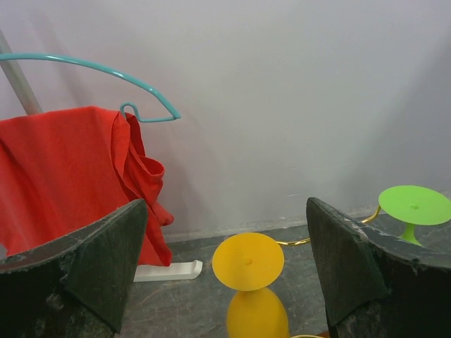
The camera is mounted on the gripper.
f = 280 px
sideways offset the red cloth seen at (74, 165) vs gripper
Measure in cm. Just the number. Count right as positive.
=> -22.0
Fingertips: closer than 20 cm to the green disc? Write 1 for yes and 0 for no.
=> 0
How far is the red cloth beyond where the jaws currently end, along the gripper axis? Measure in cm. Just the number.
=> 17.6
